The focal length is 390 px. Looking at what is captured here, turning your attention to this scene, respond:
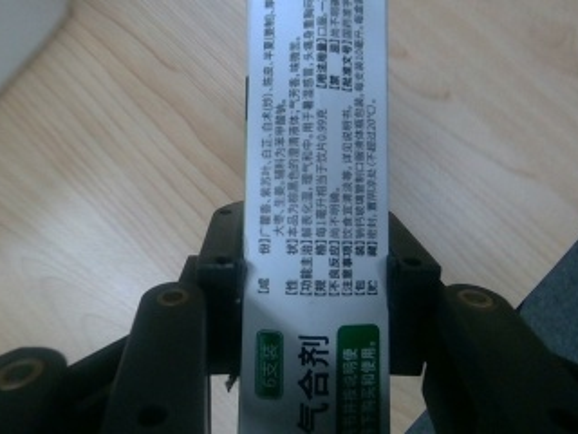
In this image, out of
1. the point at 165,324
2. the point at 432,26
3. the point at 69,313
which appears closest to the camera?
the point at 165,324

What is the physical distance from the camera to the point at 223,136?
21.3cm

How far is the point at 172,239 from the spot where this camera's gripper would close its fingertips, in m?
0.12

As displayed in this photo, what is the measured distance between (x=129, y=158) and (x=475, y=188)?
193mm

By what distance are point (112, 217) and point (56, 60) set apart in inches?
3.60

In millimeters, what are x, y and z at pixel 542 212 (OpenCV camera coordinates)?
(142, -3, 231)

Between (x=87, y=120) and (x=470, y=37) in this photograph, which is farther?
(x=470, y=37)

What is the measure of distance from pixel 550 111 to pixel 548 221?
0.06 meters

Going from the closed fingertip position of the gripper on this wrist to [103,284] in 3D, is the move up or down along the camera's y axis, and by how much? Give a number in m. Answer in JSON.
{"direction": "down", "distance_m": 0.030}

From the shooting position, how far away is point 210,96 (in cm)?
21.3

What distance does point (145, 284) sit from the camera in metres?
0.21

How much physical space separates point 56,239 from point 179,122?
0.300 feet

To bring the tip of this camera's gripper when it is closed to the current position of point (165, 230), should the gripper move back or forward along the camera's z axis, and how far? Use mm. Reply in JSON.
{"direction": "forward", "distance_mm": 96}

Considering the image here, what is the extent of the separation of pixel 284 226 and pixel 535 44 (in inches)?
9.12

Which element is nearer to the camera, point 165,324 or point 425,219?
point 165,324

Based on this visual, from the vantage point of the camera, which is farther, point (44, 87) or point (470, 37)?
point (470, 37)

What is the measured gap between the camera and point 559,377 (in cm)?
5.6

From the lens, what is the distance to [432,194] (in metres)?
0.22

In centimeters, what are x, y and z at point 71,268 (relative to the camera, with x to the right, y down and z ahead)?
(-11.7, 2.8, 20.2)

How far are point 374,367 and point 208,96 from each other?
0.18 metres

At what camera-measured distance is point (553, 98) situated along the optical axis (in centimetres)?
23.4

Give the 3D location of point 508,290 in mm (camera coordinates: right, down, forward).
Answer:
(122, 41, 227)

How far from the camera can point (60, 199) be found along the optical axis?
20.2 cm

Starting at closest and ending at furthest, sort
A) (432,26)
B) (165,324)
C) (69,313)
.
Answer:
1. (165,324)
2. (69,313)
3. (432,26)

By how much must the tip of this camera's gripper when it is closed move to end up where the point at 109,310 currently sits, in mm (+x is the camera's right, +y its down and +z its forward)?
(-97, 44, 91)

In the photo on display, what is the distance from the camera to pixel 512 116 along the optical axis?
231 mm

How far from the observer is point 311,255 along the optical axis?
0.08 meters
